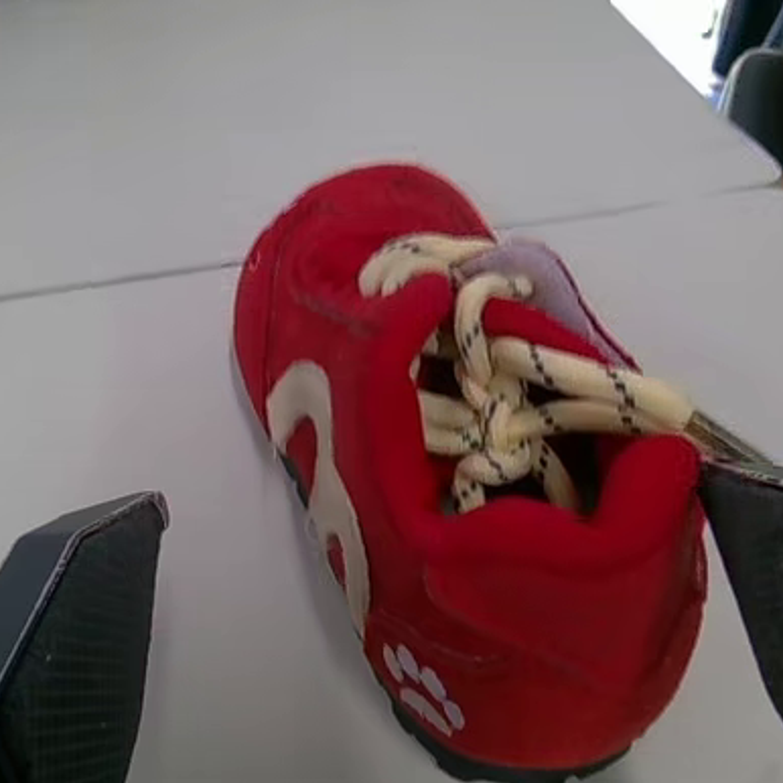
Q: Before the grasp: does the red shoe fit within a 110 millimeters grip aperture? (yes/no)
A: Yes
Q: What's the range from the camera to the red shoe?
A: Approximately 91 millimeters
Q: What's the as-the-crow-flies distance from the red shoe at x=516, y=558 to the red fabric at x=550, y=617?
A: Approximately 10 millimeters
